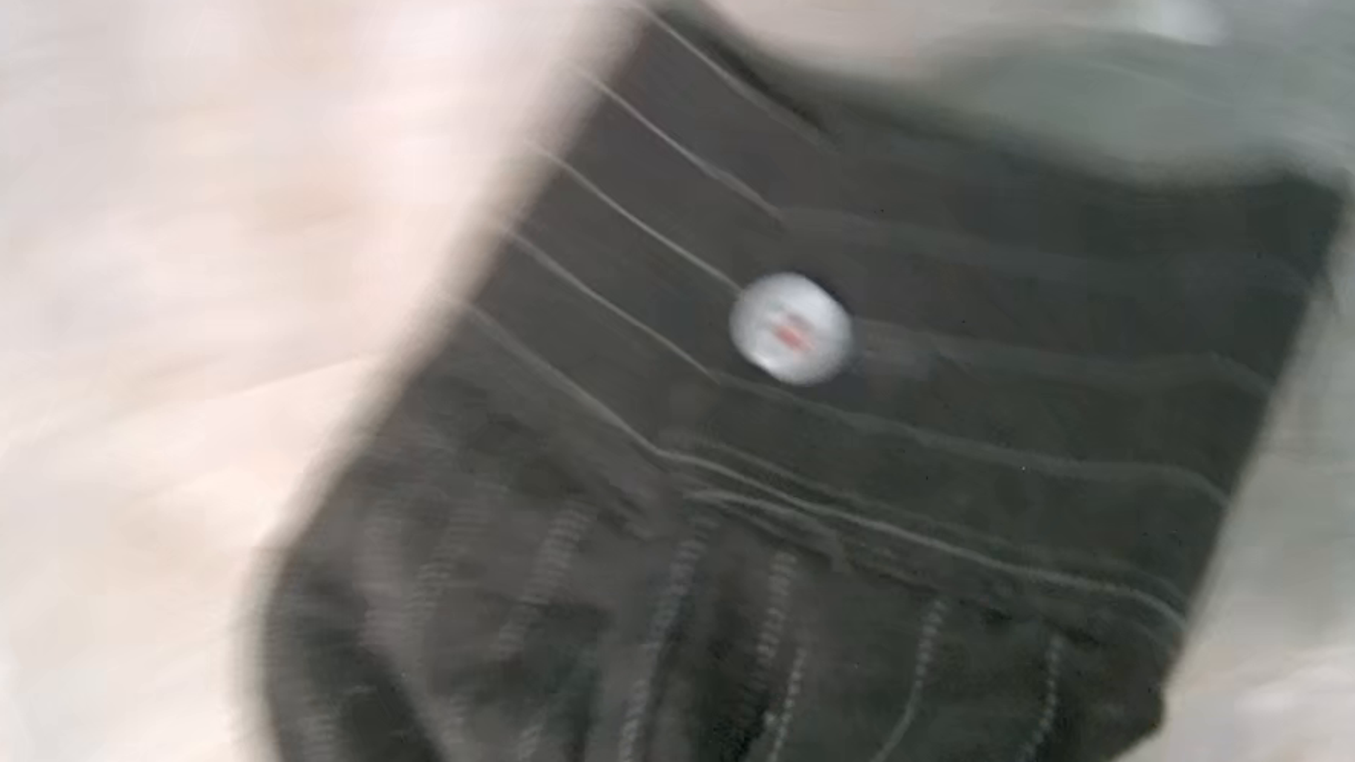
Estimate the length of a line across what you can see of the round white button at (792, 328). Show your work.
Real size ~ 1.7 cm
Edges: (738, 294), (844, 361)
Size in the image = sqrt((844 - 738)**2 + (361 - 294)**2) = 125 px
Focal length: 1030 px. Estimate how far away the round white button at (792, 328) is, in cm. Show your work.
Distance = focal length * real size / size in the image = 1030 * 1.7 / 125 = 14.0 cm
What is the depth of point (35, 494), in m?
0.164
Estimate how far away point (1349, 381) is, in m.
0.138
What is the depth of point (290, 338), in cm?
15.8
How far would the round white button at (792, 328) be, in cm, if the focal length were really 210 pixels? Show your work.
Distance = focal length * real size / size in the image = 210 * 1.7 / 125 = 2.9 cm
